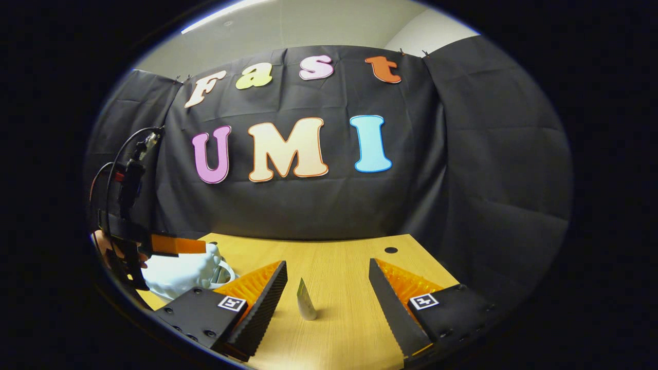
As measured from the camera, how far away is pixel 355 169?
710mm

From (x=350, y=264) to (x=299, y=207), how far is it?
1.141 ft

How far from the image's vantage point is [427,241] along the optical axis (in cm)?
77.0

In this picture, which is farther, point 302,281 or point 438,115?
point 438,115

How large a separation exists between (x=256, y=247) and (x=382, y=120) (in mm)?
891

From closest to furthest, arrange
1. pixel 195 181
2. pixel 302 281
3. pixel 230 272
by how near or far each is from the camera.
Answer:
pixel 302 281 < pixel 230 272 < pixel 195 181

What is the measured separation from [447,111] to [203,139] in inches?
53.97

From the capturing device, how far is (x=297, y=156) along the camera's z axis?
704mm

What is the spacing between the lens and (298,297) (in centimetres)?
24.9

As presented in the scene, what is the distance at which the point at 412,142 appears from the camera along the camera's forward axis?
27.40 inches

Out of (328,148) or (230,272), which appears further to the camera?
(328,148)

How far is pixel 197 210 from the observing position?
2.312 ft

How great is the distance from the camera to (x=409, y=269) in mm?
447

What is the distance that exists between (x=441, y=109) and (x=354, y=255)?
39.58 inches

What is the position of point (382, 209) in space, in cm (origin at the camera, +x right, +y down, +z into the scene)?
(25.0, 10.1, 72.3)

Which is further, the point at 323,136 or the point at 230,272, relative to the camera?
the point at 323,136

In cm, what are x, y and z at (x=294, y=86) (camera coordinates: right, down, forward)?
(-17.5, -62.3, 69.8)

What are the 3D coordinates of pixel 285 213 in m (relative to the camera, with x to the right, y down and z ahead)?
(-0.190, 0.119, 0.714)

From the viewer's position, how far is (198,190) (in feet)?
2.252

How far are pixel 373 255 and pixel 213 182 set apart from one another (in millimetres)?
817

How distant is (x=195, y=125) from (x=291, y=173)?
716 mm

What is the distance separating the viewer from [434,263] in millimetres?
437

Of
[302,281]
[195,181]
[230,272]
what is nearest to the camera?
[302,281]
